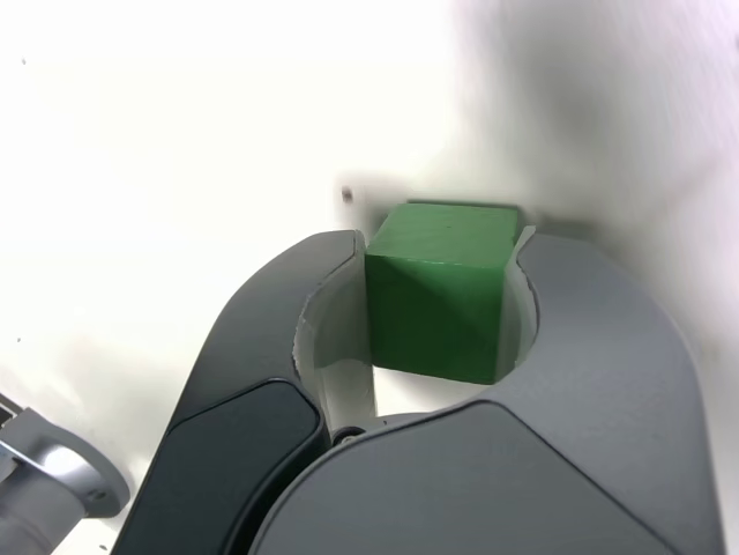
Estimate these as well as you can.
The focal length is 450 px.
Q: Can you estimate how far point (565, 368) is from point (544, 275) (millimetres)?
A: 25 millimetres
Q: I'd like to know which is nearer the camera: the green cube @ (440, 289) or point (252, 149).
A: the green cube @ (440, 289)
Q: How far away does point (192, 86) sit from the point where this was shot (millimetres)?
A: 166 millimetres
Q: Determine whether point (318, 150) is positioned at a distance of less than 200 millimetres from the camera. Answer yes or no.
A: yes
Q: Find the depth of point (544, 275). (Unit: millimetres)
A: 87 millimetres
